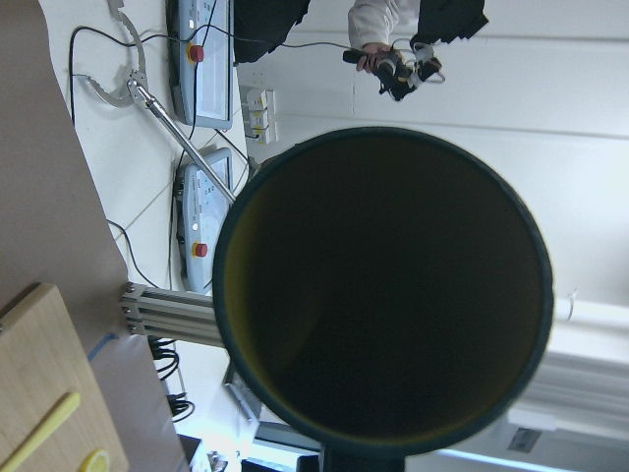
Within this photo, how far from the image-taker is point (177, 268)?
0.940 meters

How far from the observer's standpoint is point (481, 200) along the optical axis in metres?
0.125

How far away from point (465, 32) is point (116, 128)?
68.2 cm

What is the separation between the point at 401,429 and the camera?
0.123m

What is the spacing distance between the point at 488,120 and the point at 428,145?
239.4 cm

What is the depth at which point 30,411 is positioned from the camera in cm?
43.0

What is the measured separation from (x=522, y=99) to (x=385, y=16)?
3.906 feet

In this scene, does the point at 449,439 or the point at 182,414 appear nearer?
the point at 449,439

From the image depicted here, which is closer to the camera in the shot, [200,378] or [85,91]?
[85,91]

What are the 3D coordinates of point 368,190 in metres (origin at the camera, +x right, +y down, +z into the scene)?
(0.016, -0.015, 0.140)

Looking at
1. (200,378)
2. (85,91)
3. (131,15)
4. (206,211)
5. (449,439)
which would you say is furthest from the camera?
(200,378)

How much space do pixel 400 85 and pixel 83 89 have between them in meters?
0.673

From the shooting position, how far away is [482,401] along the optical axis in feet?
0.368

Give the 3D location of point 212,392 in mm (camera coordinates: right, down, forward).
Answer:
(-271, 409, 1214)

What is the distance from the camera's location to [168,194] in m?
0.872

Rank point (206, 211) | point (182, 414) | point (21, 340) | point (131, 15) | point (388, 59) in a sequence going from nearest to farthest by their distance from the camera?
1. point (21, 340)
2. point (131, 15)
3. point (182, 414)
4. point (206, 211)
5. point (388, 59)

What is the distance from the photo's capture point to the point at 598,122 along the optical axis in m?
2.153

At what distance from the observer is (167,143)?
84.7 centimetres

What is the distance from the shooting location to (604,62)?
78.75 inches

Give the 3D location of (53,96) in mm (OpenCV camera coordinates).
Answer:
(-247, -134, 430)

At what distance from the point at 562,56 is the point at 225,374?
195.3cm

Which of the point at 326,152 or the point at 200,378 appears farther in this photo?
the point at 200,378

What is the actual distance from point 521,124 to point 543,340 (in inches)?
95.67
